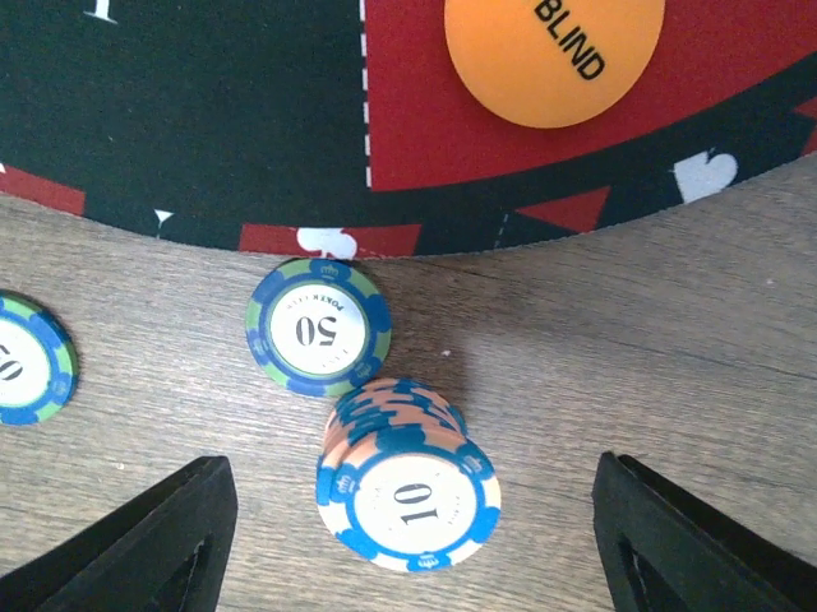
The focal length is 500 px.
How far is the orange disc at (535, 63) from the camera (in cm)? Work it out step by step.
Real size ~ 4.4 cm
Endpoints: (453, 63), (646, 63)
Apparent size = 646 - 453 = 193 px
Distance from the camera = focal length * real size / apparent size = 500 * 4.4 / 193 = 11.4 cm
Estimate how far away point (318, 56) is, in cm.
11.7
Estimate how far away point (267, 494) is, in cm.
15.5
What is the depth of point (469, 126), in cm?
12.0
